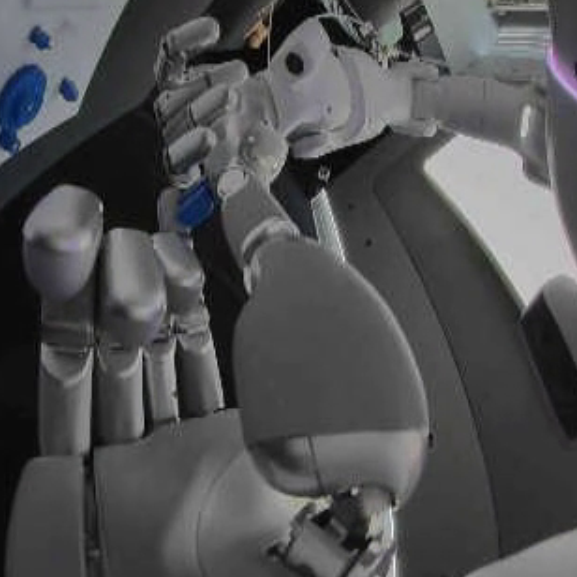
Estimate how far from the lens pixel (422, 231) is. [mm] about 2304 mm
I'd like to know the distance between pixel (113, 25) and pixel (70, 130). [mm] about 180 mm
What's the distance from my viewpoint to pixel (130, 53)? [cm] about 32.5 cm
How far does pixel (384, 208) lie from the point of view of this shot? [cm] about 276.6 cm
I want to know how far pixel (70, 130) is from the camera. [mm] about 290 mm
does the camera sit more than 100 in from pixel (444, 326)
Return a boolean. false
